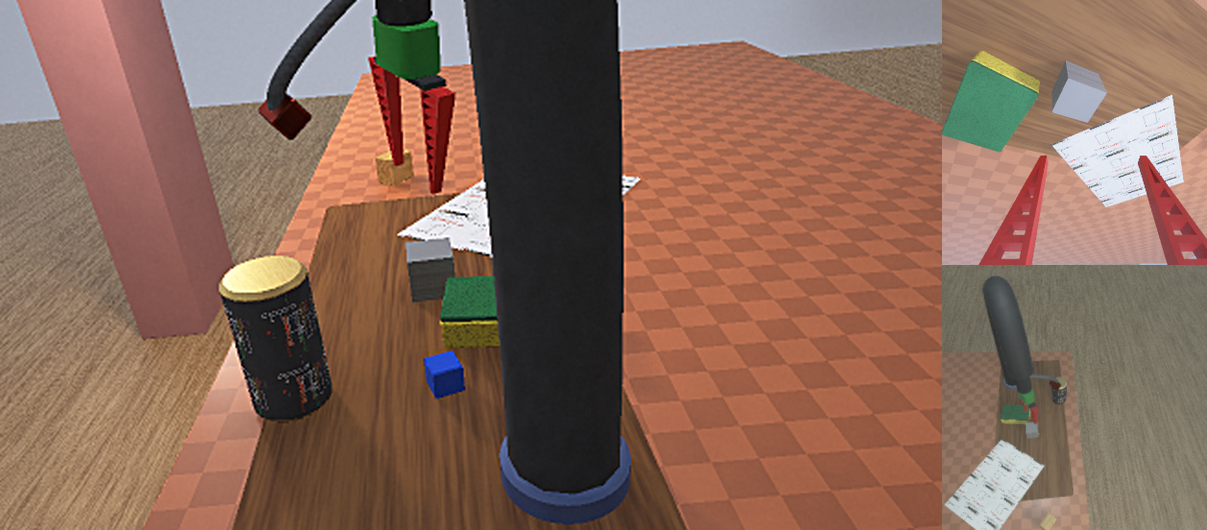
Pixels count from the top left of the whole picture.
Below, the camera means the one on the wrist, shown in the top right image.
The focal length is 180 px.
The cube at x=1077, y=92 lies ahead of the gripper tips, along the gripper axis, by 0.08 meters.
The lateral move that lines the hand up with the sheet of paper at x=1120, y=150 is 0.07 meters right.
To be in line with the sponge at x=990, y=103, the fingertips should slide 0.11 meters left.
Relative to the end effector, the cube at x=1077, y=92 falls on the left.
